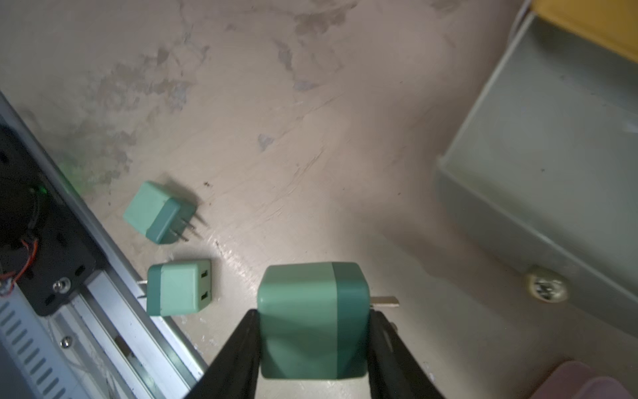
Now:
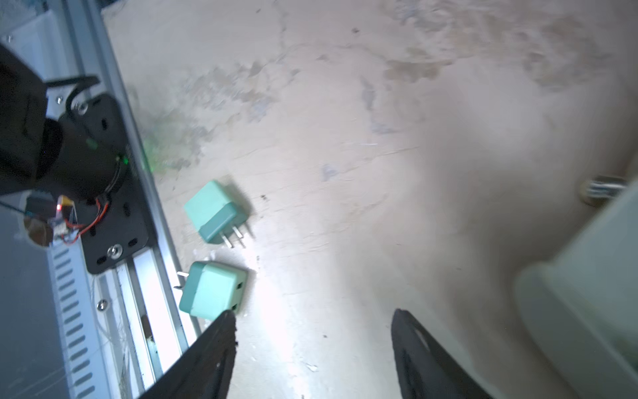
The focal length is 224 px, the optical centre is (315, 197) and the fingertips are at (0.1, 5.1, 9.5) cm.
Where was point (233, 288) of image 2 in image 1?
[197, 277]
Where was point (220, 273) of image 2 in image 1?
[179, 268]
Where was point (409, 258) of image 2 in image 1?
[355, 198]
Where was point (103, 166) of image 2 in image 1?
[17, 203]
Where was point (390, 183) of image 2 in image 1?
[325, 135]
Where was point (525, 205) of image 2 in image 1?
[442, 121]
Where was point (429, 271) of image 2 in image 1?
[375, 204]
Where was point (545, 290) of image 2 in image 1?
[445, 178]
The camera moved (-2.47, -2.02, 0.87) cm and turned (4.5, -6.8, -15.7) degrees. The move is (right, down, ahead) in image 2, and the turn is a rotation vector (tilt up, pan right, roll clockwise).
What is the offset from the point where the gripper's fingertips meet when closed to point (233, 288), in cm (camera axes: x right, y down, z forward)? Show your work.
Same point in image 1: (197, 277)
Lens distortion: small
Corrected for the turn = (197, 277) rotated by (-4.5, 6.8, 15.7) degrees = (208, 261)
Disparity in y = 261 - 288 = -27 px
Pixels from centre = 261 - 197 = 64 px
Depth = (focal length * move down - pixels from centre * move ahead) / disparity = (224 * (-2.02) - 64 * 0.87) / (-27) = (-452.48 - 55.68) / (-27) = -508.16 / (-27) = 18.8 cm
Right of the camera ≈ -6.9 cm
Down from the camera ≈ 7.1 cm
From the fingertips = (right, down, depth) - fingertips = (-6.9, 7.1, 18.8) - (0.1, 5.1, 9.5) = (-7.0, 2.0, 9.3) cm
Between the fingers? no
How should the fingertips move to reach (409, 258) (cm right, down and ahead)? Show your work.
Same point in image 1: (355, 198)
Lens distortion: small
Corrected for the turn = (355, 198) rotated by (-4.5, 6.8, 15.7) degrees = (379, 231)
Disparity in x = 379 - 409 = -30 px
Pixels from centre = 379 - 315 = 64 px
Depth = (focal length * move right - pixels from centre * move ahead) / disparity = (224 * (-2.47) - 64 * 0.87) / (-30) = (-553.28 - 55.68) / (-30) = -608.96 / (-30) = 20.3 cm
Right of the camera ≈ 8.5 cm
Down from the camera ≈ 5.1 cm
From the fingertips = (right, down, depth) - fingertips = (8.5, 5.1, 20.3) - (0.1, 5.1, 9.5) = (8.4, 0.0, 10.8) cm
Between the fingers? no
